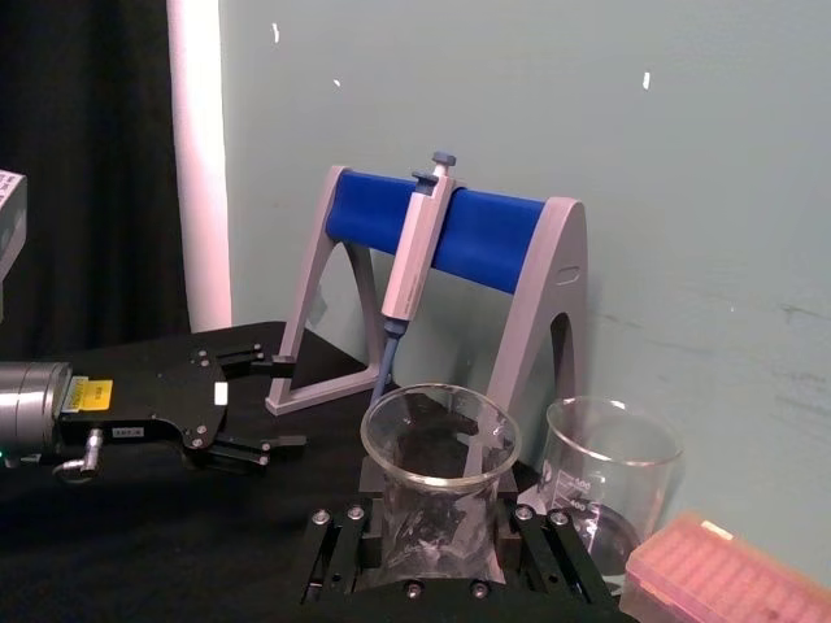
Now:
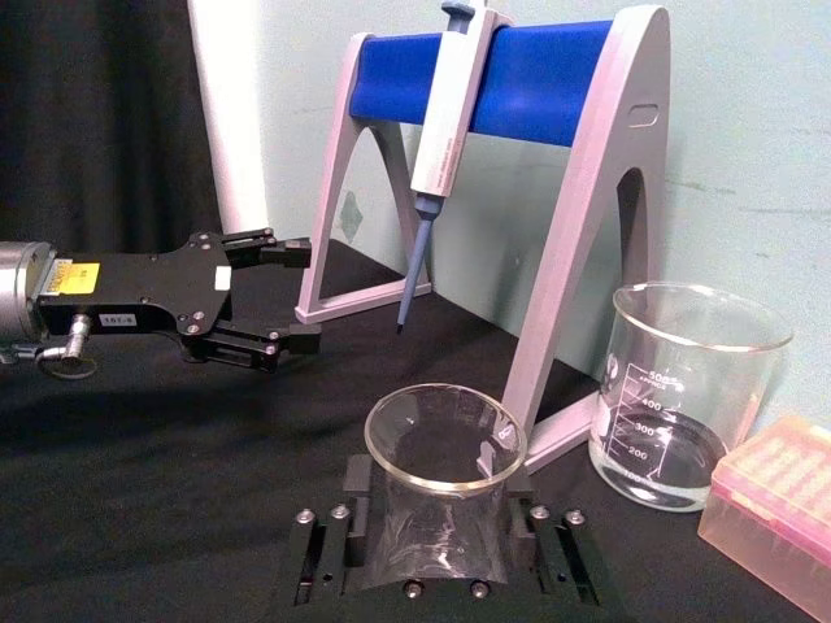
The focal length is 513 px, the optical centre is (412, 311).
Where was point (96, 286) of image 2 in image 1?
[111, 402]
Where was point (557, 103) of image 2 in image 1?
[502, 256]
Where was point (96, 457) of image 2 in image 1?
[83, 554]
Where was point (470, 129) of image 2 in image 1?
[432, 265]
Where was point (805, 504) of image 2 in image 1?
[695, 590]
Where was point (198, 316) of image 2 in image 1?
[200, 430]
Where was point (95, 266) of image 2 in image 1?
[109, 383]
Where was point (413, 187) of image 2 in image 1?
[382, 310]
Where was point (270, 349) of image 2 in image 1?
[263, 460]
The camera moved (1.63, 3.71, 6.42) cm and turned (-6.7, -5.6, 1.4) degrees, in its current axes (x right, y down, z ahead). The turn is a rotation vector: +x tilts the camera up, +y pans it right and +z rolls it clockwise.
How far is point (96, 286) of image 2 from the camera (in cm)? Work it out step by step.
Match in image 1: (111, 402)
Lens distortion: small
With the camera's turn undone = (111, 402) rotated by (6.7, 5.6, -1.4) degrees = (180, 344)
Parallax in x = 180 − 96 = 84 px
Pixels from centre = 180 − 412 = -232 px
Depth = (focal length × move right − pixels from centre × move ahead) / parallax = (513 × 1.63 − (-232) × 6.42) / 84 = (836.19 − (-1489.44)) / 84 = 2325.63 / 84 = 27.7 cm
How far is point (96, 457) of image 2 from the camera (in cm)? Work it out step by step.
Match in image 1: (83, 554)
Lens distortion: small
With the camera's turn undone = (83, 554) rotated by (6.7, 5.6, -1.4) degrees = (167, 480)
Parallax in x = 167 − 96 = 71 px
Pixels from centre = 167 − 412 = -245 px
Depth = (focal length × move right − pixels from centre × move ahead) / parallax = (513 × 1.63 − (-245) × 6.42) / 71 = (836.19 − (-1572.9)) / 71 = 2409.09 / 71 = 33.9 cm
